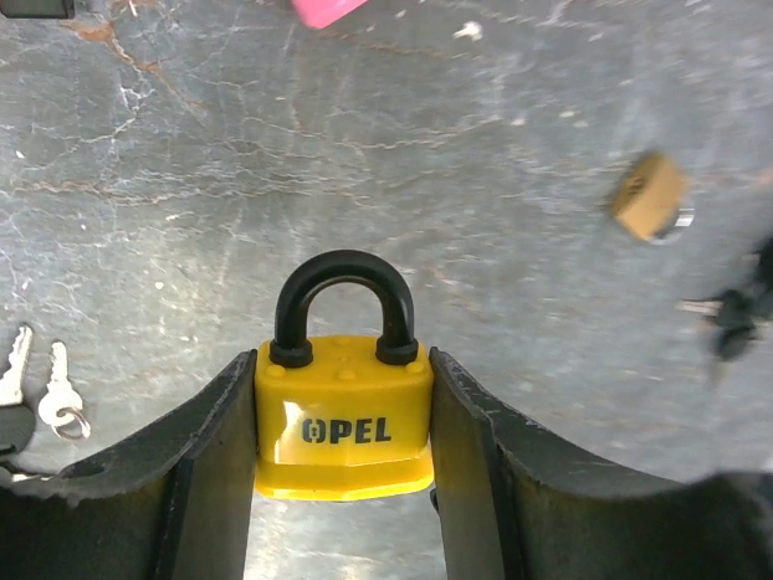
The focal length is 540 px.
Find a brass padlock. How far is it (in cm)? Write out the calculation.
Position in the image: (650, 211)
Edges: (627, 229), (681, 175)
Size in the image = √((681 − 627)² + (229 − 175)²) = 76 px
Physical size ≈ 3.8 cm
Distance from the camera = focal length × physical size / size in the image = 540 × 3.8 / 76 = 27.0 cm
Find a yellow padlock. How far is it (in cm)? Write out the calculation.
Position in the image: (343, 385)
Edges: (344, 251), (344, 499)
Size in the image = 499 − 251 = 248 px
Physical size ≈ 6.2 cm
Distance from the camera = focal length × physical size / size in the image = 540 × 6.2 / 248 = 13.5 cm
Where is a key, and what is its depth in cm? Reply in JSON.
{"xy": [3, 429], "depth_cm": 19.8}
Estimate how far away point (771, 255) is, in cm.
33.9
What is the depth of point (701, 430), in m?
0.425
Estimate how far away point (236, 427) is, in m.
0.105
